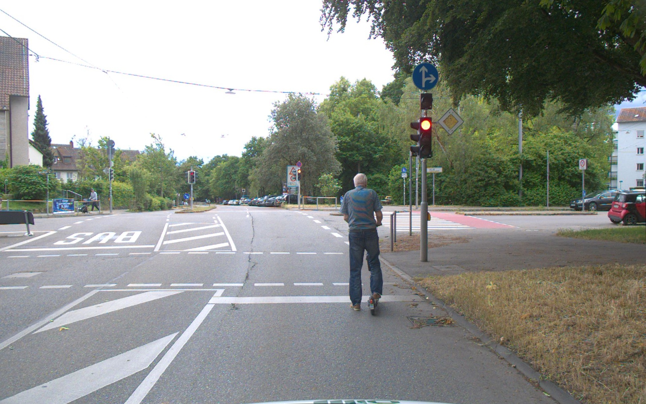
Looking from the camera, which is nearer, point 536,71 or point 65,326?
point 65,326

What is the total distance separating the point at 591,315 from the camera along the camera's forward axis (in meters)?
5.63

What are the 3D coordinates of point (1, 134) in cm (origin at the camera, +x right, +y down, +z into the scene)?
(-2508, -467, 4164)

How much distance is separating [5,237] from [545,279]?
1808 cm

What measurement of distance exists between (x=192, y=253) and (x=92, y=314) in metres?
7.00

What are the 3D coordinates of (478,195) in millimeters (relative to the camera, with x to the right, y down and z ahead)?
(11830, -245, 42704)

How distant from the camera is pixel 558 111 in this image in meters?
18.6

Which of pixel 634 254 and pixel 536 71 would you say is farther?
pixel 536 71

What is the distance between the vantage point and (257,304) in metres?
7.74

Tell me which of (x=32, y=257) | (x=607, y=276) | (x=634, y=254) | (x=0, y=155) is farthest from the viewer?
(x=0, y=155)

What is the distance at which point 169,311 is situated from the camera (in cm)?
722

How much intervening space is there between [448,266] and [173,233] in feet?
38.9

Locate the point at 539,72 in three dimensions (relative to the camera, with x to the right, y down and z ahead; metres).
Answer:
(6.16, -3.49, 15.82)

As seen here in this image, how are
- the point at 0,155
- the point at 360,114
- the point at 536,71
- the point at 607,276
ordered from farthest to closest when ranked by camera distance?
the point at 360,114 > the point at 0,155 > the point at 536,71 > the point at 607,276

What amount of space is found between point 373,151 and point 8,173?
120ft

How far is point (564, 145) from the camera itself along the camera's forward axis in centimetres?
4402

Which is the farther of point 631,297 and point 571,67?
point 571,67

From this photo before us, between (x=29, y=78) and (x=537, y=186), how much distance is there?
42.7 meters

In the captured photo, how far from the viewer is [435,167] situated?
42107 mm

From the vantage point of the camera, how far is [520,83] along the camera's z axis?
52.4ft

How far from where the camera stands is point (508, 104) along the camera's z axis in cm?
2029

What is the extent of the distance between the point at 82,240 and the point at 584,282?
50.1 feet

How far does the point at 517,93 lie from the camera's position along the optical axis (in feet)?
58.1
